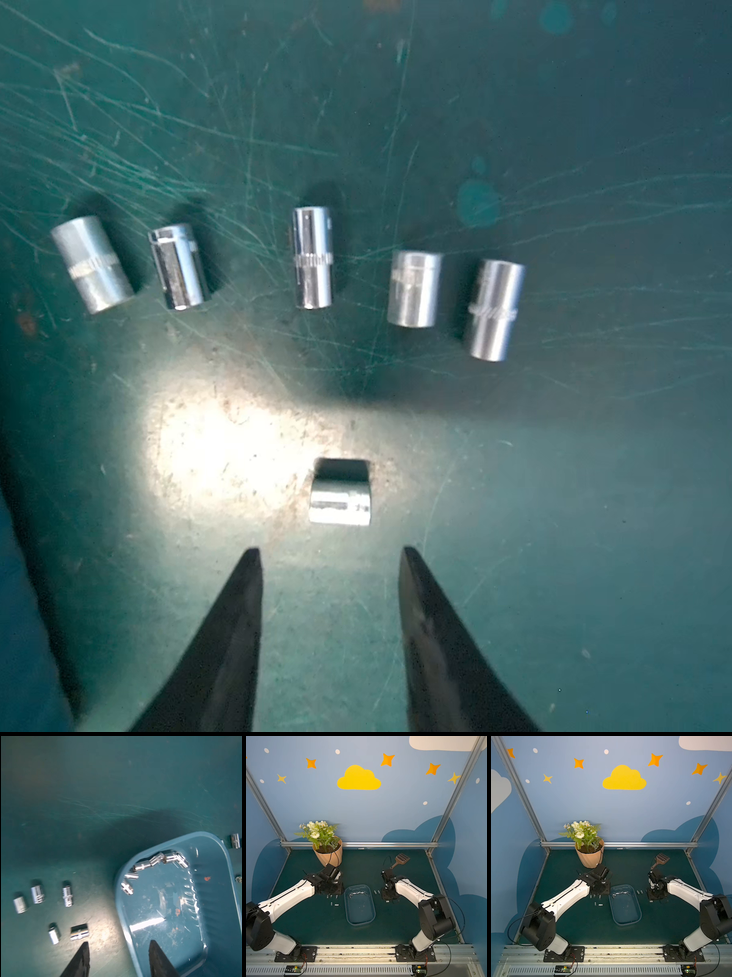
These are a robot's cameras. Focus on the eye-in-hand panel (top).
distance from camera to the spot at (562, 648) - 162 millimeters.
range to the single socket at (339, 493) - 129 millimeters.
the spot at (49, 663) depth from viewpoint - 135 millimeters.
